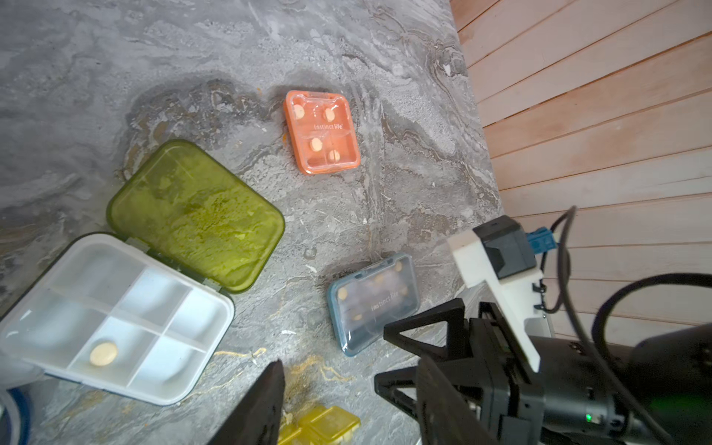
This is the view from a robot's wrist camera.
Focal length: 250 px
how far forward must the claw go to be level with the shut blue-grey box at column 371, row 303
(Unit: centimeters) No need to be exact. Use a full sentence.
The gripper's remaining advance to be level with the shut blue-grey box at column 371, row 303 is 13 centimeters.
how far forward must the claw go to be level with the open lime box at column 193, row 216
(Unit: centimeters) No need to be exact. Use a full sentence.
The gripper's remaining advance to be level with the open lime box at column 193, row 216 is 10 centimeters.
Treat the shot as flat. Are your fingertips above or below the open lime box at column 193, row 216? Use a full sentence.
The fingertips appear below the open lime box at column 193, row 216 in the shot.
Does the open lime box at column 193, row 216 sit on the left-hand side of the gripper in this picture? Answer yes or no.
Yes
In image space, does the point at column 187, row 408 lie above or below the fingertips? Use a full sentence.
The point at column 187, row 408 appears below the fingertips in the image.
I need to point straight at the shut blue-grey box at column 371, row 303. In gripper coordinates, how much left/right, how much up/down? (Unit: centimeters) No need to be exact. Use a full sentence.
The sideways and vertical offset from the gripper's axis to the shut blue-grey box at column 371, row 303 is 2 centimeters to the right and 9 centimeters down.
